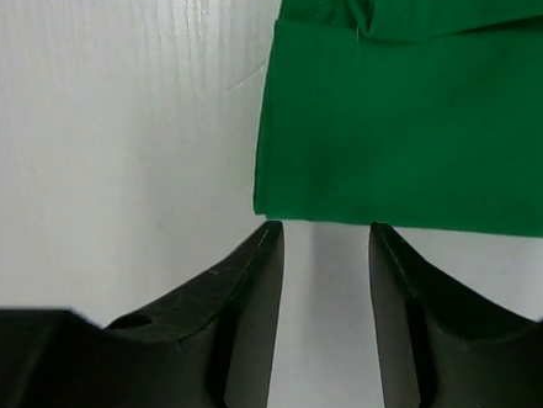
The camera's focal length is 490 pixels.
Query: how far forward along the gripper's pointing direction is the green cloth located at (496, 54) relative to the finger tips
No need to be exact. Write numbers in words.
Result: sixty-four millimetres
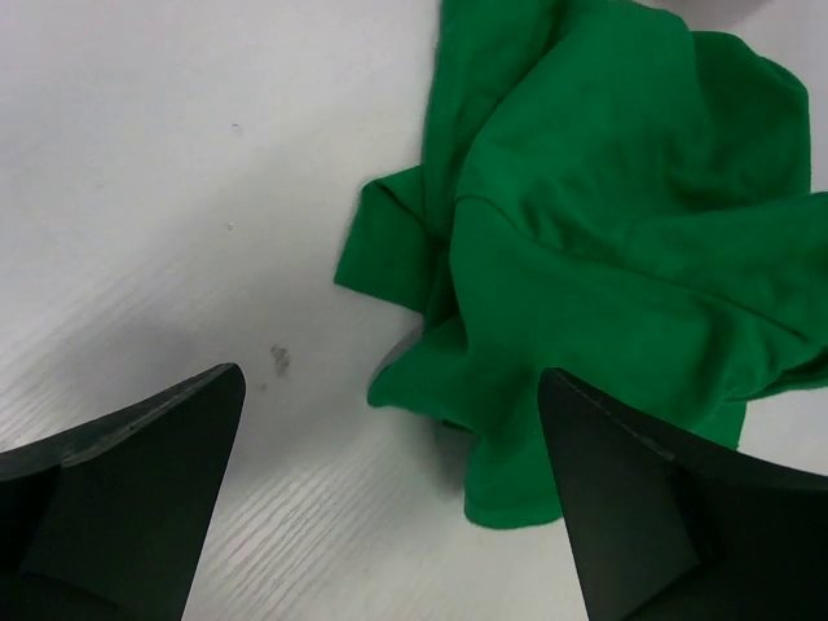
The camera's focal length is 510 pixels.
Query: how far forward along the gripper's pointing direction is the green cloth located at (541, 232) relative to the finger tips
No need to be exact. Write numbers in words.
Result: sixty-six millimetres
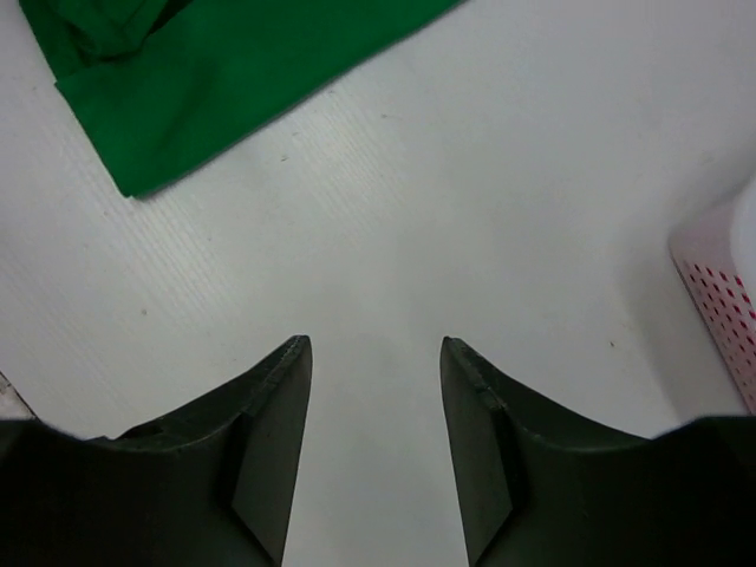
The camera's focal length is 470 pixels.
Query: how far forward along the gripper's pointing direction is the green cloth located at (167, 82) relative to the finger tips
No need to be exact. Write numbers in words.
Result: one hundred ninety-one millimetres
